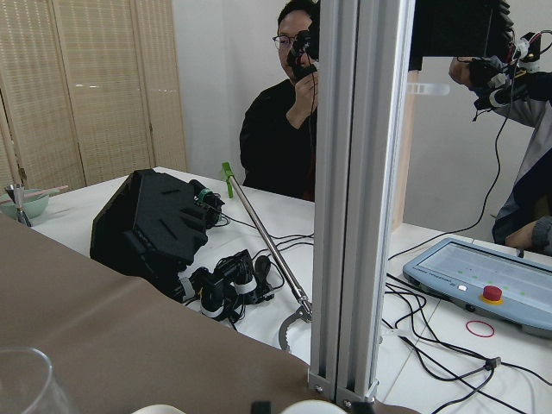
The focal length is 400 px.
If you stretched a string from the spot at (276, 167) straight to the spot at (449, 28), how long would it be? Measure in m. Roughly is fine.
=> 0.70 m
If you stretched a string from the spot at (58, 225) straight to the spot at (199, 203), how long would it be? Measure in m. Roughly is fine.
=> 0.41 m
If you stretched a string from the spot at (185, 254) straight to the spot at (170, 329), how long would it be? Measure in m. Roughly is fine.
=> 0.24 m
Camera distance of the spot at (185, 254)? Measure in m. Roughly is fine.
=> 0.75 m
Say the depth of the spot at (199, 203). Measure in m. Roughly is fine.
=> 1.00 m
